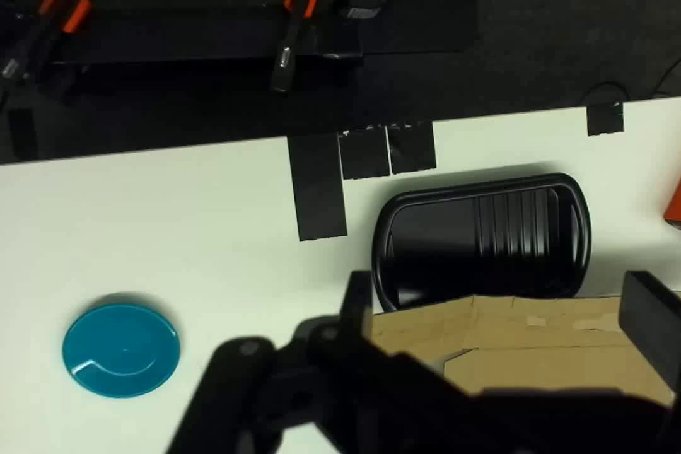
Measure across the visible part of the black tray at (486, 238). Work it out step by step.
Actual span ≈ 25.0 cm
Edge pixels: (372, 250), (590, 232)
Apparent span = √((590 − 372)² + (250 − 232)²) = 219 px
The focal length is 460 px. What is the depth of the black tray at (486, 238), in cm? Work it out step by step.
Distance = focal length × actual span / apparent span = 460 × 25.0 / 219 = 52.5 cm
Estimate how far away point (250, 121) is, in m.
1.15
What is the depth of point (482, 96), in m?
1.28
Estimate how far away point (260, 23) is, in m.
0.47
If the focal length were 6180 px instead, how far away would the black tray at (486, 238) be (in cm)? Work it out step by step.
Distance = focal length × actual span / apparent span = 6180 × 25.0 / 219 = 705.5 cm
